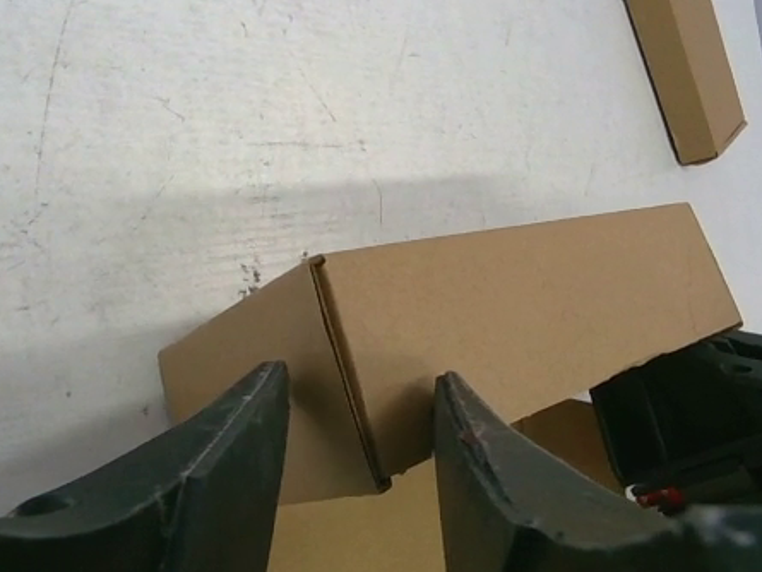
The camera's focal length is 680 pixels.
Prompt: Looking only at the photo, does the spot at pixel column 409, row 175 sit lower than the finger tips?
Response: no

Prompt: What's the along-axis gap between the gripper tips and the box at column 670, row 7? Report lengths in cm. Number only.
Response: 35.4

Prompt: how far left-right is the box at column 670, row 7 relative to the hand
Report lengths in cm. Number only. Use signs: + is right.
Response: 19.2

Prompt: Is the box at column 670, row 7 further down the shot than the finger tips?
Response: no

